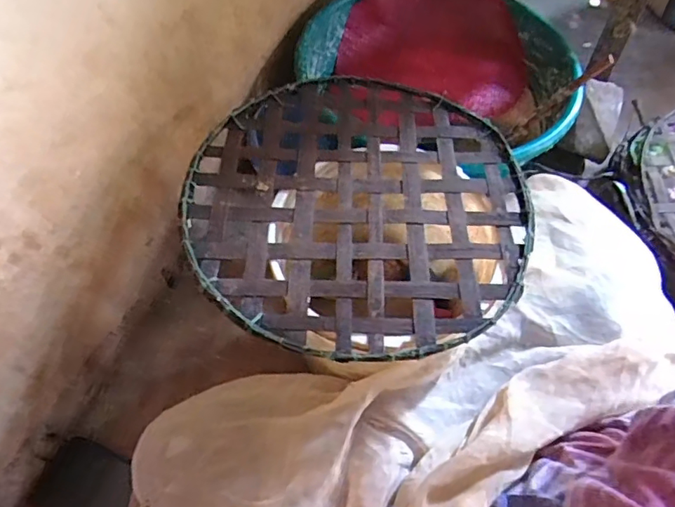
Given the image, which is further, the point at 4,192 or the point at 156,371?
the point at 156,371

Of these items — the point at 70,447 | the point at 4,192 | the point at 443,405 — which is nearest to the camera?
the point at 4,192

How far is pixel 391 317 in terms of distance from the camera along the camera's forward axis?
1.580ft

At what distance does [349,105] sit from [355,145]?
6.0cm

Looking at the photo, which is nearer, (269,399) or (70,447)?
(269,399)

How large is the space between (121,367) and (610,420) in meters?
0.56

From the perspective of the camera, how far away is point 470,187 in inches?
22.07

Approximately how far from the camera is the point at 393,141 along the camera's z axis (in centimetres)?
60.7

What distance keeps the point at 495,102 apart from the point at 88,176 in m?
0.62

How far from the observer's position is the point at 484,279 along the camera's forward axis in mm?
573

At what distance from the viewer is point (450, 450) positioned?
51.8 centimetres

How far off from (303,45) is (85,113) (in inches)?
16.00

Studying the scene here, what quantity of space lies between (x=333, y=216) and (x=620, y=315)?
338 mm

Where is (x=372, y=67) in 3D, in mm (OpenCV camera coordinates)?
(62, -326, 910)

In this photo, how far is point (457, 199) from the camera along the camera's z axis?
0.55m

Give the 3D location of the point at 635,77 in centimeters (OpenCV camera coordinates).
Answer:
(59.9, -35.3, 102.2)

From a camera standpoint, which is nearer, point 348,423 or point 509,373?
point 348,423

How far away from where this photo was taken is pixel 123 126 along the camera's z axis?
58.9cm

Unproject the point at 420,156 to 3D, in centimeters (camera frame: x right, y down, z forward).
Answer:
(9.4, -11.0, 59.2)

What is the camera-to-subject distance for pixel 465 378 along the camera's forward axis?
0.58 meters

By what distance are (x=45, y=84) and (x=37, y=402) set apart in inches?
13.41

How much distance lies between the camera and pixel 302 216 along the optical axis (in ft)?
1.78

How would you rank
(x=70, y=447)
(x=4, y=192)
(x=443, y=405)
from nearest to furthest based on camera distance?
(x=4, y=192) < (x=443, y=405) < (x=70, y=447)
